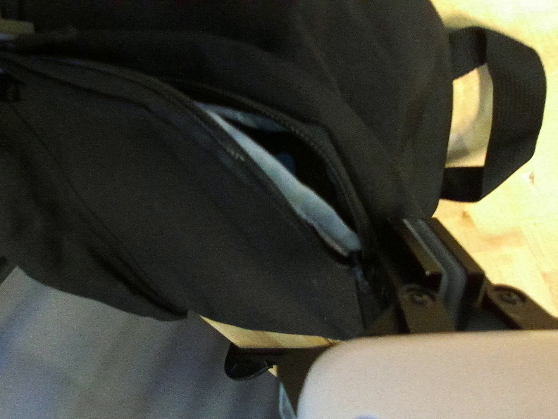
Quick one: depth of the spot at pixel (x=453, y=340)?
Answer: The spot at pixel (x=453, y=340) is at a depth of 0.083 meters.
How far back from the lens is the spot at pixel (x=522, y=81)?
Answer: From where the picture was taken, the spot at pixel (x=522, y=81) is about 0.238 meters away.
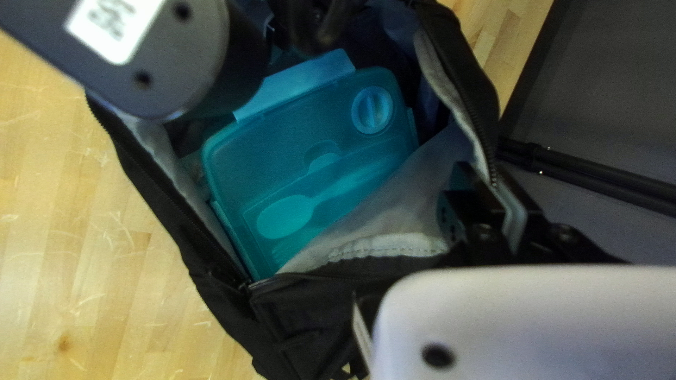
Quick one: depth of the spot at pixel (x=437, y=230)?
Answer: The spot at pixel (x=437, y=230) is at a depth of 0.162 meters.
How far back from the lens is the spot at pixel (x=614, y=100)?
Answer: From where the picture was taken, the spot at pixel (x=614, y=100) is about 0.560 meters away.
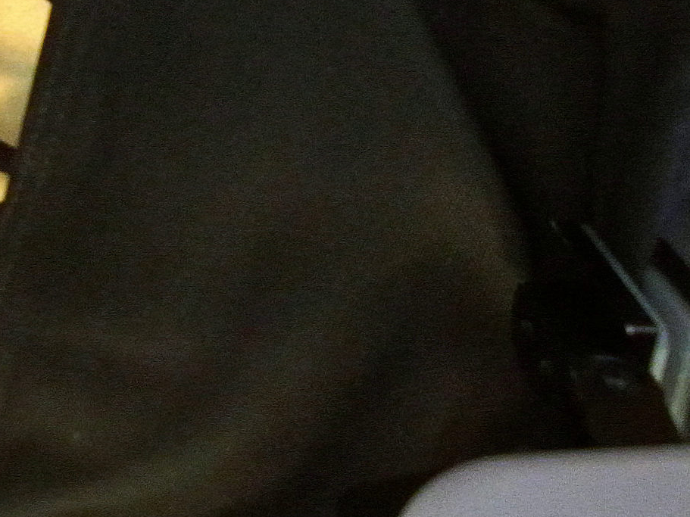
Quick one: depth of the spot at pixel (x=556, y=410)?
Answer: The spot at pixel (x=556, y=410) is at a depth of 0.126 meters.
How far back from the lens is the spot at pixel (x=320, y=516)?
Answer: From where the picture was taken, the spot at pixel (x=320, y=516) is about 0.174 meters away.
